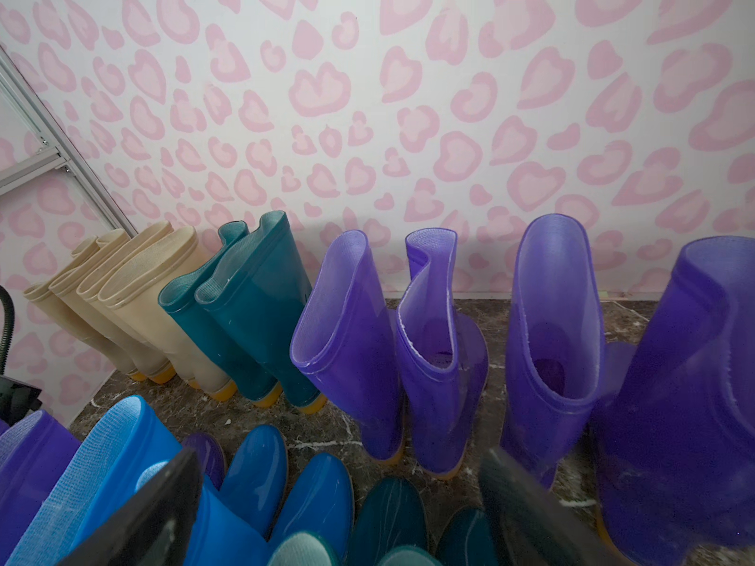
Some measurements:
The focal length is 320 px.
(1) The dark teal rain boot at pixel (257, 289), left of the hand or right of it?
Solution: Should be left.
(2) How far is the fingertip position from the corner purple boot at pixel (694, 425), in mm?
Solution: That's about 225 mm.
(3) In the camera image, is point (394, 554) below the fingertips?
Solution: Yes.
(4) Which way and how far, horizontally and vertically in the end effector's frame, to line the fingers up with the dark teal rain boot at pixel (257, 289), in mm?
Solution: Move the gripper 99 mm left and 88 mm down.
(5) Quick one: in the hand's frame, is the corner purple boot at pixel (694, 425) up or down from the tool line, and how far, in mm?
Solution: For the arm to point straight at the corner purple boot at pixel (694, 425), its up/down shift in the end effector's frame is 61 mm down.
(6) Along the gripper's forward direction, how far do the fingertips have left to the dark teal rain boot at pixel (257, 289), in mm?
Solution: Around 275 mm forward.
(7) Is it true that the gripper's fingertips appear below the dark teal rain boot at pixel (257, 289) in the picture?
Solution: Yes.
